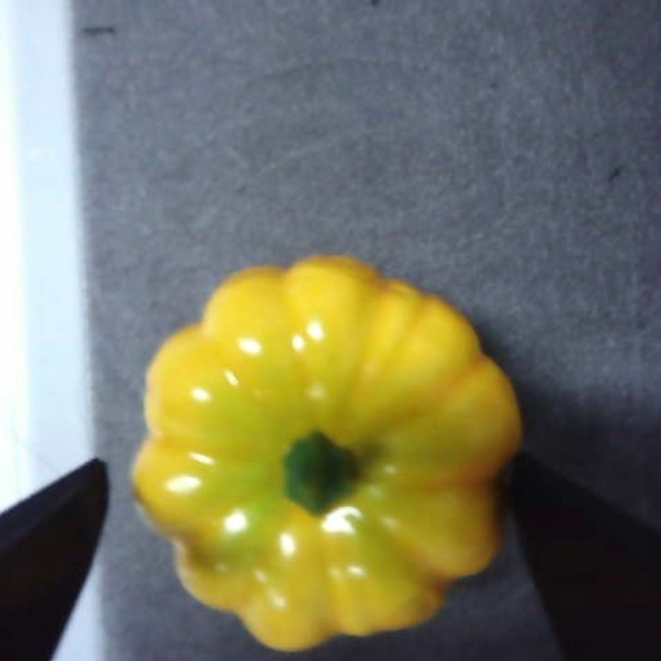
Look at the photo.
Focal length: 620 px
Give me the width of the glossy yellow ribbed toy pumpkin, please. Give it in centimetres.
7.2
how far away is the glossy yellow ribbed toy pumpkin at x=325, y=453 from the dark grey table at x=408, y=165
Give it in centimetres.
8.9
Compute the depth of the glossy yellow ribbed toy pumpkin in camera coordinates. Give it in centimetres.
10.6
